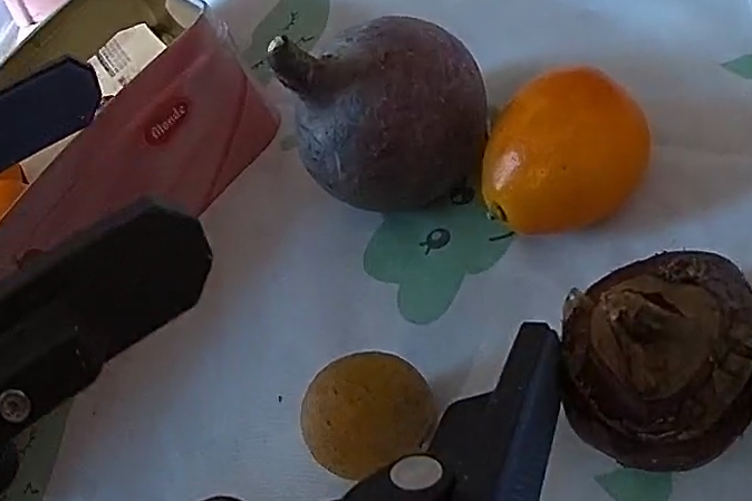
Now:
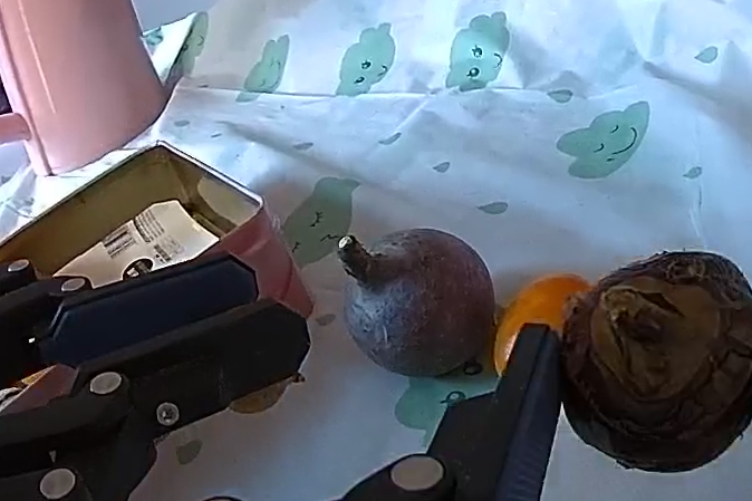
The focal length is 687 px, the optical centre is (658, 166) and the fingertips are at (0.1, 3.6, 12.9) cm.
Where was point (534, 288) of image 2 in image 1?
[536, 87]
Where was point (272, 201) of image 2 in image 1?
[240, 7]
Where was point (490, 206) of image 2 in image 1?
out of view
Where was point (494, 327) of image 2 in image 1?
[485, 139]
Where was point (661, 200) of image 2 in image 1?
out of view
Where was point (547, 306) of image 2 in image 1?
[549, 114]
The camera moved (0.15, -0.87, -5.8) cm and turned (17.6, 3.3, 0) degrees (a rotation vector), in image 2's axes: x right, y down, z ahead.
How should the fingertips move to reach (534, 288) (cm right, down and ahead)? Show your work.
Match in image 1: (536, 87)
Lens distortion: small
Without the rotation = (536, 87) rotated by (-17.6, -3.3, 0) degrees = (493, 300)
Disparity in x = 493 - 534 = -41 px
Pixels from centre = 493 - 658 = -165 px
Depth = (focal length * move right - pixels from centre * move ahead) / disparity = (687 * 0.15 - (-165) * (-5.8)) / (-41) = (103.05 - 957) / (-41) = -853.95 / (-41) = 20.8 cm
Right of the camera = (x - centre x) * depth / focal length = (534 - 658) * 20.8 / 687 = -3.8 cm
Down from the camera = (y - centre y) * depth / focal length = (288 - 166) * 20.8 / 687 = 3.7 cm
Offset = (right, down, depth) - fingertips = (-3.8, 3.7, 20.8) - (0.1, 3.6, 12.9) = (-3.9, 0.1, 7.9) cm
Between the fingers? no
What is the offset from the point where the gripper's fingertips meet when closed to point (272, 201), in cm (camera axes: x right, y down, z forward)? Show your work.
Match in image 1: (240, 7)
Lens distortion: too large to triangulate
Estimated depth ~ 31.0 cm
Right of the camera ~ -19.7 cm
Down from the camera ~ 1.8 cm
Offset = (right, down, depth) - fingertips = (-19.7, 1.8, 31.0) - (0.1, 3.6, 12.9) = (-19.8, -1.8, 18.1) cm
Between the fingers? no
